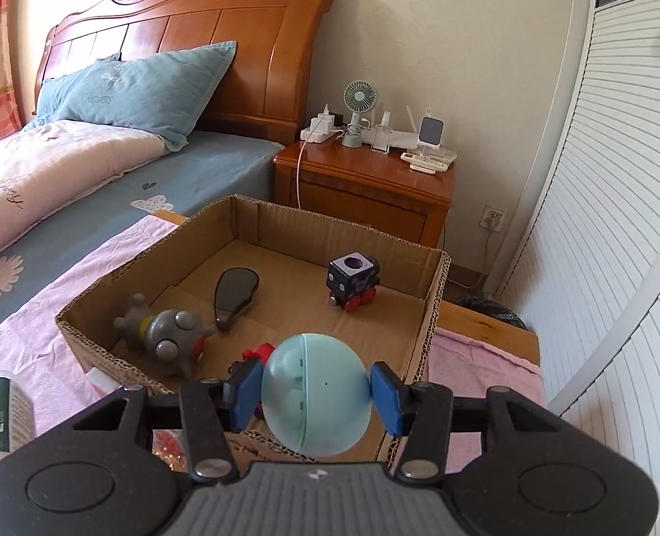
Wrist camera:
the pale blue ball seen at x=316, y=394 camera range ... 121 mm
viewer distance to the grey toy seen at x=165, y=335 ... 238 mm
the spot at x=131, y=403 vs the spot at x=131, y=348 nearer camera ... the spot at x=131, y=403
